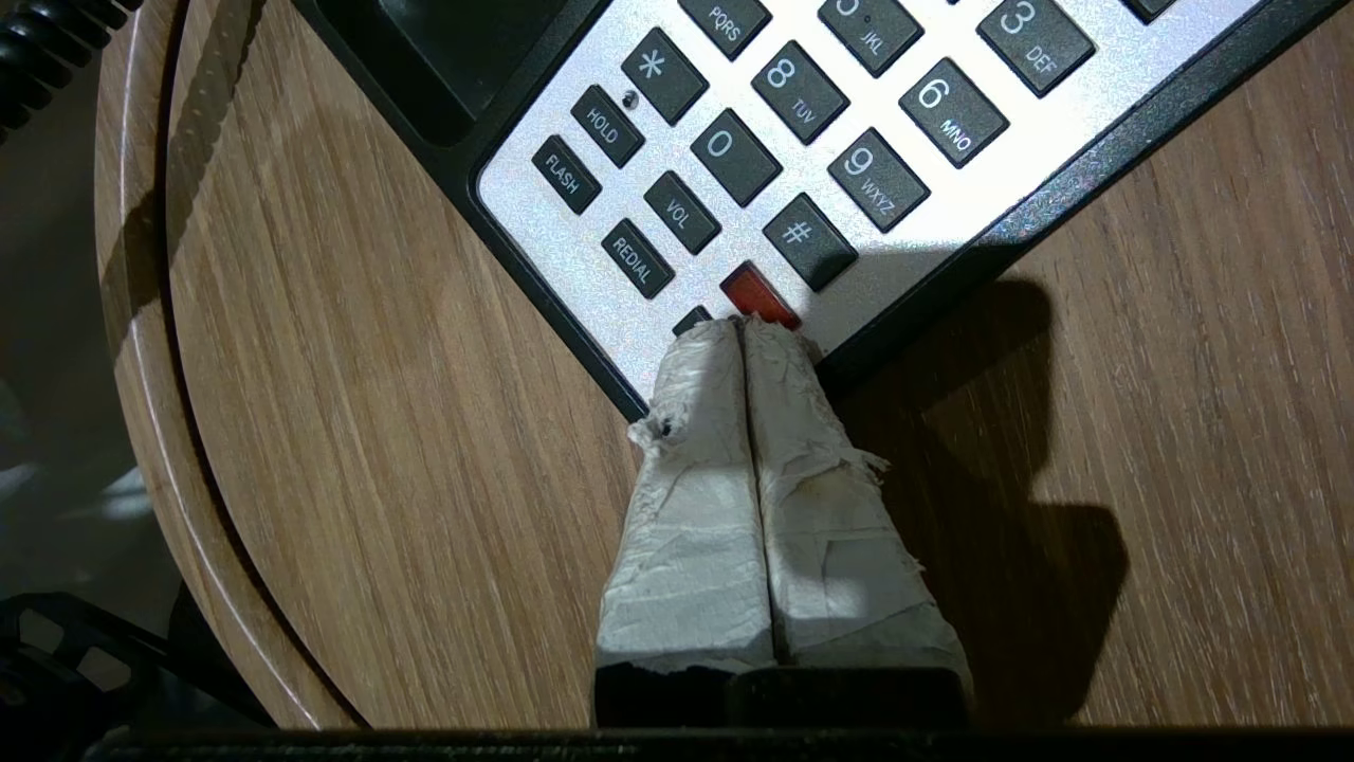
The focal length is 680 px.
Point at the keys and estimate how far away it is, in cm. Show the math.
Location: (799, 90)
Opposite edges: (771, 61), (827, 124)
Span in the image = √((827 - 771)² + (124 - 61)²) = 84 px
Physical span ≈ 1.5 cm
Distance from the camera = focal length · physical span / span in the image = 680 · 1.5 / 84 = 12.1 cm
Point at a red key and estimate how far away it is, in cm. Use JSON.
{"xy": [758, 296], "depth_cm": 12.7}
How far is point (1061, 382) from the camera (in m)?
0.14
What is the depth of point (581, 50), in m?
0.13
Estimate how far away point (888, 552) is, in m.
0.07
